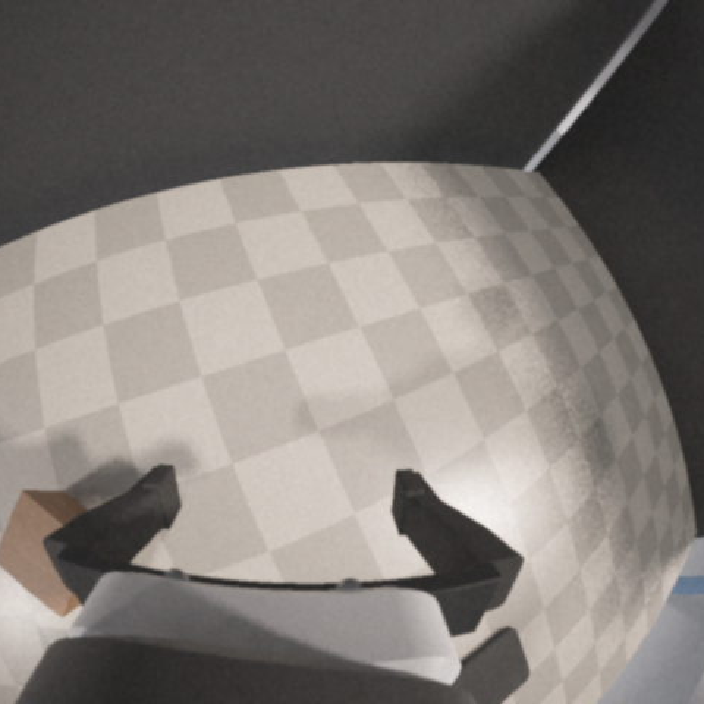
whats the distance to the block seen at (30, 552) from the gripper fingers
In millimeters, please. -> 138 mm
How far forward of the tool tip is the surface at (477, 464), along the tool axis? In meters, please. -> 0.103 m
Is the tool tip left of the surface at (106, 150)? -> no
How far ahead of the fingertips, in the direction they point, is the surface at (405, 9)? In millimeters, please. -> 130 mm
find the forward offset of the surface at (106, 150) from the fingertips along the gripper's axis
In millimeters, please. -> 147 mm
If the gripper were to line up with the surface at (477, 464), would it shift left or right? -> right
